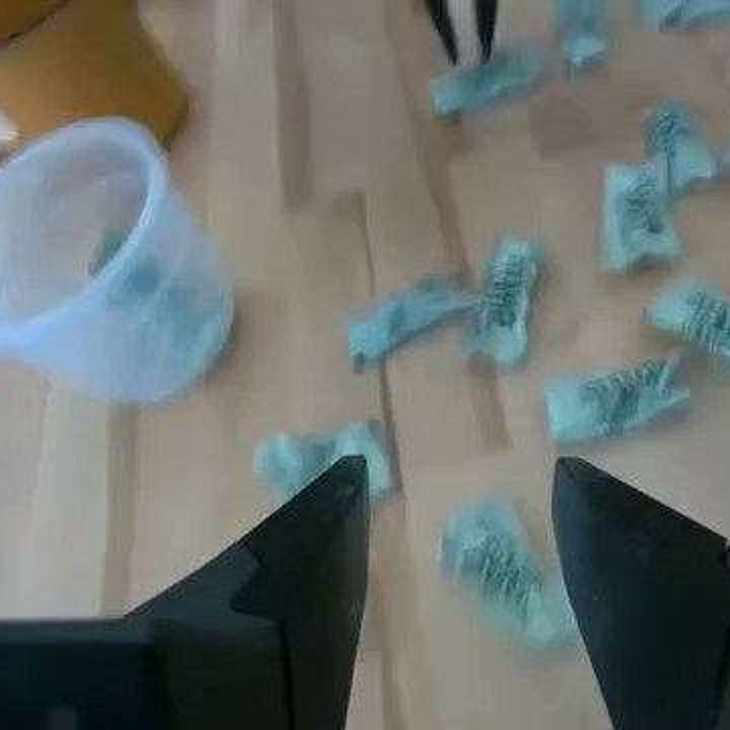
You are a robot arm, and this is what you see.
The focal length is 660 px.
Using the gripper's own axes, the move from the fingertips to the sachet located at (497, 574) is 2.1 centimeters to the right, 8.4 centimeters down and 8.8 centimeters forward.
